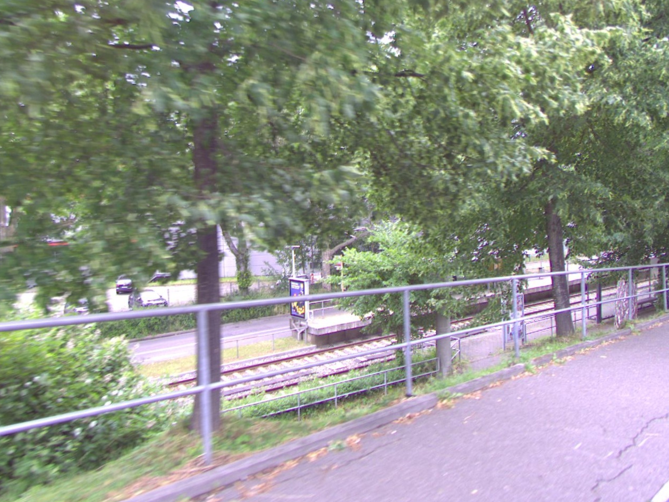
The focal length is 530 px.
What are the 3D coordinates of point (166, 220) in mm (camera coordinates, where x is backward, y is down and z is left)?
(-3064, -174, 1008)

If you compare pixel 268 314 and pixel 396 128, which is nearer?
pixel 396 128

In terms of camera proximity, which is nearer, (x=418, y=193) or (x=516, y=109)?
(x=516, y=109)

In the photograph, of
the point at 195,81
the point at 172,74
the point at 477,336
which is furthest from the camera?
the point at 477,336

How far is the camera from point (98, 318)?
882cm

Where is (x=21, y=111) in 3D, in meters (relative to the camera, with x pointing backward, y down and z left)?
(-2.74, -0.75, 1.75)

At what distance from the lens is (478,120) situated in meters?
4.55

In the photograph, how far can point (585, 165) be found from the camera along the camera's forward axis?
30.5 ft

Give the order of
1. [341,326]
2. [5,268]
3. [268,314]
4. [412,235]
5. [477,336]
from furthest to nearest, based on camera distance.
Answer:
[268,314]
[477,336]
[341,326]
[412,235]
[5,268]

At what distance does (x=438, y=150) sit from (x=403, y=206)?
0.93 meters

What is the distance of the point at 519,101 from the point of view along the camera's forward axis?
3812mm

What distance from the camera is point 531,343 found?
926 inches

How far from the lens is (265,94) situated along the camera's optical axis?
2535 mm

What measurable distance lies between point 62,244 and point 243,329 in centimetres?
2926

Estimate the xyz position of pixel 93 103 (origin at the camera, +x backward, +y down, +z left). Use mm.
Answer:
(-3498, -993, 1690)

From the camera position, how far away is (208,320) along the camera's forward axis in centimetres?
3312

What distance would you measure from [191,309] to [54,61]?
31174 mm

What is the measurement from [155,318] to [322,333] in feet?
33.8

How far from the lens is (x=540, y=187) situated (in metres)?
10.2

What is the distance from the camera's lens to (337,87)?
8.04 ft

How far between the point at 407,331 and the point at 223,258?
1554 centimetres

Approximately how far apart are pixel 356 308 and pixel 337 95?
59.6 feet

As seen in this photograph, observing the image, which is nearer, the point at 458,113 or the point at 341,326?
the point at 458,113
